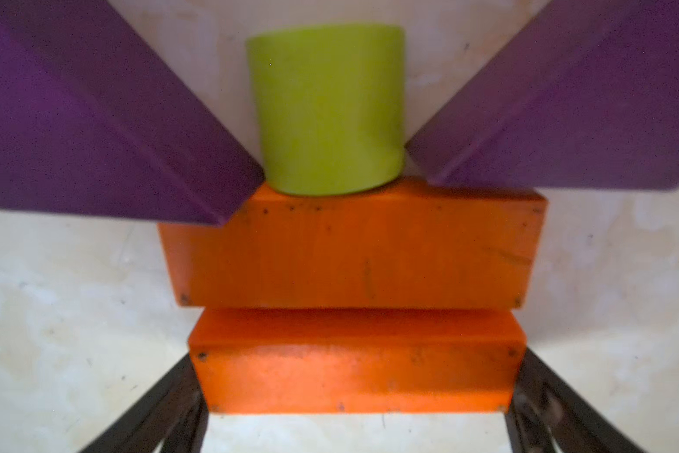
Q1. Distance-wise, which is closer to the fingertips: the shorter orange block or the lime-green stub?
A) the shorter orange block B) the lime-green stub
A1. A

